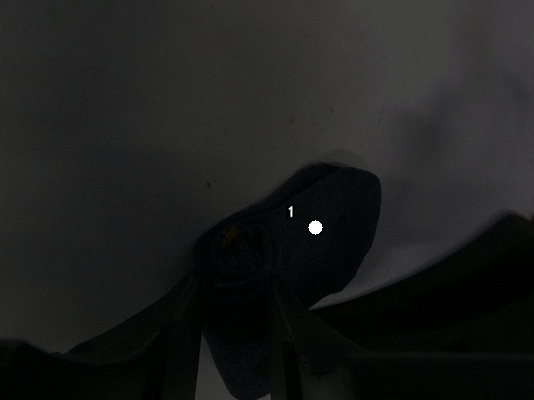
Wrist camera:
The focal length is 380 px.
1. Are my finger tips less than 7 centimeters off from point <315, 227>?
yes
